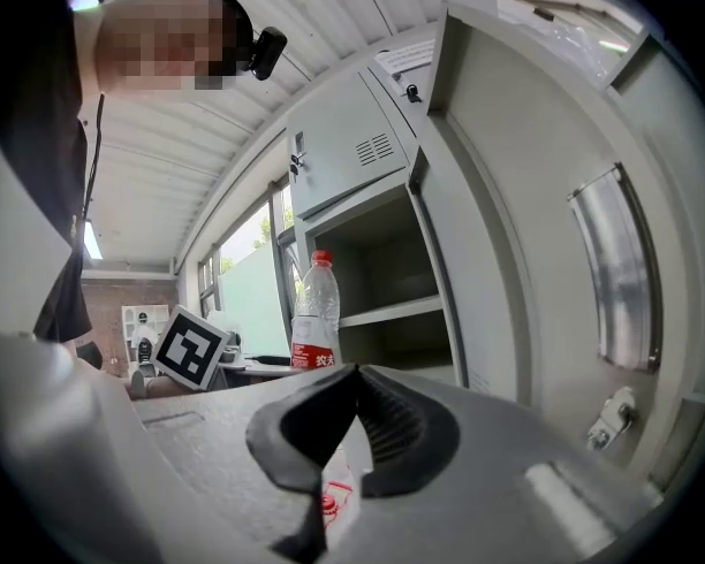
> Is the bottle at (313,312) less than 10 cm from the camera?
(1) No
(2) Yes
1
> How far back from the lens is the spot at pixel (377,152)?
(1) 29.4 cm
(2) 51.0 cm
1
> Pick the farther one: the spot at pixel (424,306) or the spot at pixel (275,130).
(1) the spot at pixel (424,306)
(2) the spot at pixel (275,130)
2
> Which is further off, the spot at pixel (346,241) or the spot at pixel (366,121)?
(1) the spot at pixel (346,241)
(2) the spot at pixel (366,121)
1
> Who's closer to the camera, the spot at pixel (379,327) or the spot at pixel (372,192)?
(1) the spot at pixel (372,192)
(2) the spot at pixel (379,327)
1
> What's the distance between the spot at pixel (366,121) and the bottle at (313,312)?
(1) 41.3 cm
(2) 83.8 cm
1
